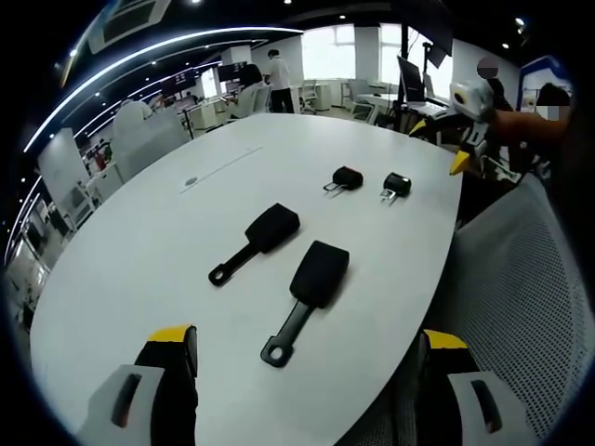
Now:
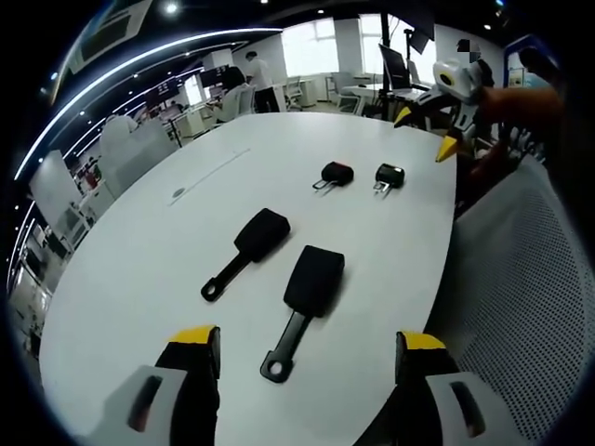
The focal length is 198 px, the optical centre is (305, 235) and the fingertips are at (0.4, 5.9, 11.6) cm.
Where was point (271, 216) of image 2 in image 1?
[282, 211]
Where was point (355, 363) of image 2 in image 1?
[353, 354]
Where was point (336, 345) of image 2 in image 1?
[335, 335]
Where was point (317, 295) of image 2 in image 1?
[322, 287]
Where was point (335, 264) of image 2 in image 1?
[340, 260]
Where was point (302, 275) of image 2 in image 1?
[309, 268]
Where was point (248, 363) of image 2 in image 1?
[249, 347]
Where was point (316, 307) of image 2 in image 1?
[319, 298]
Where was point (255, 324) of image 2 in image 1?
[259, 310]
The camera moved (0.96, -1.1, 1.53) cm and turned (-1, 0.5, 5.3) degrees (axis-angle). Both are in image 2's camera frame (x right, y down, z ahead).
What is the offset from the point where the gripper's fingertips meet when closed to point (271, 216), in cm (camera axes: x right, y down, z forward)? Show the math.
In image 1: (282, 211)
Lens distortion: small
With the camera's turn undone = (282, 211) rotated by (1, -0.5, -5.3) degrees = (278, 210)
Parallax in x = 278 - 271 = 7 px, too small to triangulate
Depth ≈ 27.4 cm
Right of the camera ≈ -4.9 cm
Down from the camera ≈ -2.7 cm
Offset = (right, down, depth) - fingertips = (-4.9, -2.7, 27.4) - (0.4, 5.9, 11.6) = (-5.3, -8.6, 15.8) cm
Is that point where the fingertips would close? no
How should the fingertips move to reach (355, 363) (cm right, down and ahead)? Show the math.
In image 1: (353, 354)
Lens distortion: too large to triangulate
Depth ≈ 16.5 cm
Right of the camera ≈ 5.0 cm
Down from the camera ≈ 13.1 cm
Offset = (right, down, depth) - fingertips = (5.0, 13.1, 16.5) - (0.4, 5.9, 11.6) = (4.6, 7.2, 4.9) cm
Is that point where the fingertips would close? no
